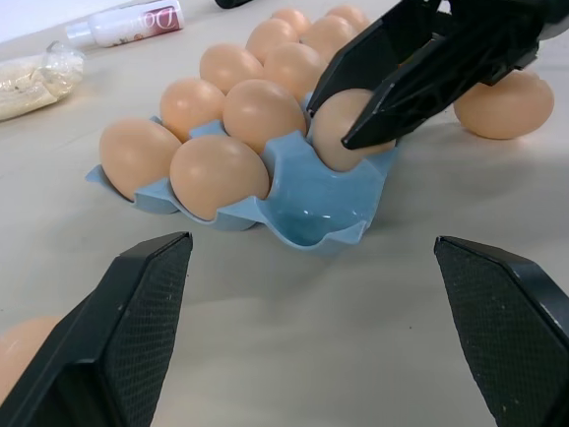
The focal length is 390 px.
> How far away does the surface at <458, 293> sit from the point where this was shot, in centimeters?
9.2 cm.
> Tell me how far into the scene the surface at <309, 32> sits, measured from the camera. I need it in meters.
0.252 m.
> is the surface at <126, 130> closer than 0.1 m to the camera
No.
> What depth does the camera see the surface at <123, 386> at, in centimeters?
6.2 cm.
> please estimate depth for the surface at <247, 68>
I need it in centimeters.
23.7 cm.
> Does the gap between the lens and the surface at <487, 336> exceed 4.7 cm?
Yes.
